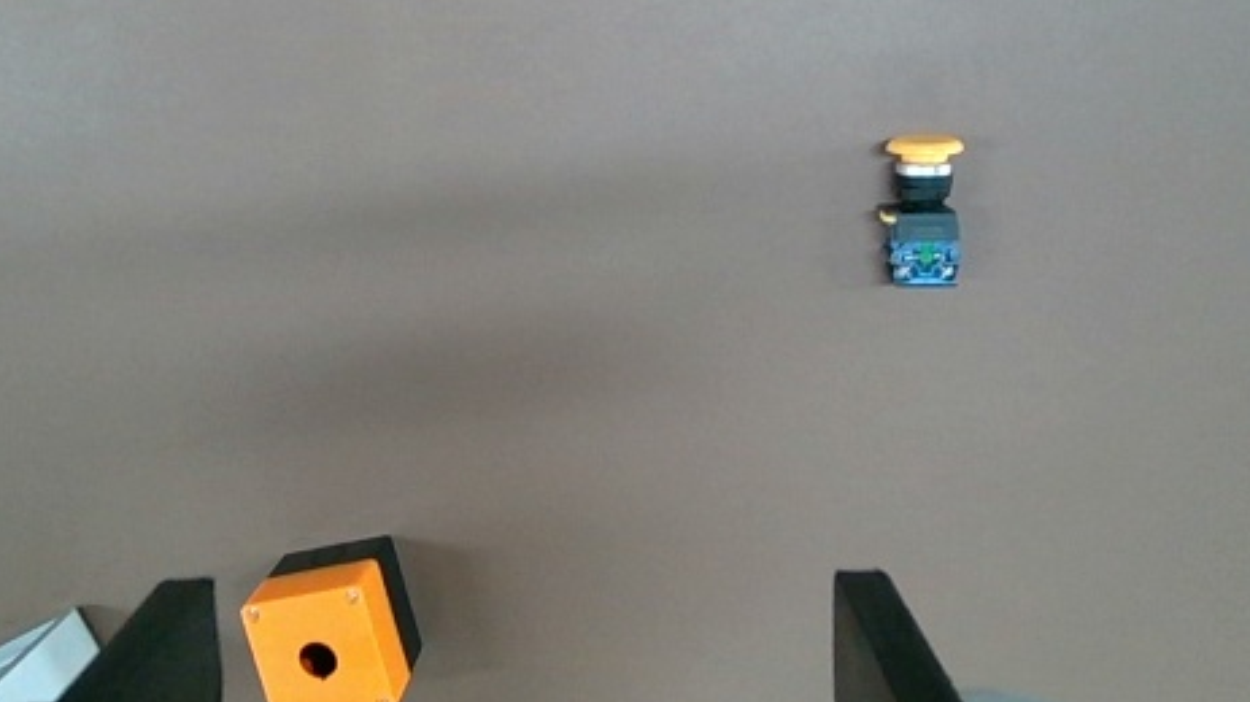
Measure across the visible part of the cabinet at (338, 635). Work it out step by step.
True span ≈ 9.2 cm
Edge pixels: (251, 658), (413, 617)
Span in pixels = √((413 − 251)² + (658 − 617)²) = 167 px
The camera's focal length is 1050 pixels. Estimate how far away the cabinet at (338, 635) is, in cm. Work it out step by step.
Depth = focal length × true span ÷ span in pixels = 1050 × 9.2 ÷ 167 = 57.8 cm
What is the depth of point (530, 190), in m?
0.59
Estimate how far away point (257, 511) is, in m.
0.64
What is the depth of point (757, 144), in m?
0.57
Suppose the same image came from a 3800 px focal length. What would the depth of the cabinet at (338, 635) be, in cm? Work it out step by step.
Depth = focal length × true span ÷ span in pixels = 3800 × 9.2 ÷ 167 = 209.3 cm
